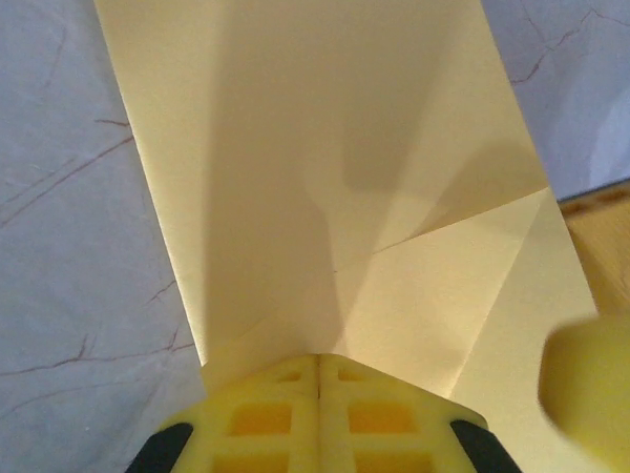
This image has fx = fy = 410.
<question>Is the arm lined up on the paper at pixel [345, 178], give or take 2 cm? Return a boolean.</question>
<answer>false</answer>
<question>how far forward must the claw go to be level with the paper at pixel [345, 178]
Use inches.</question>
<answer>0.8 in</answer>
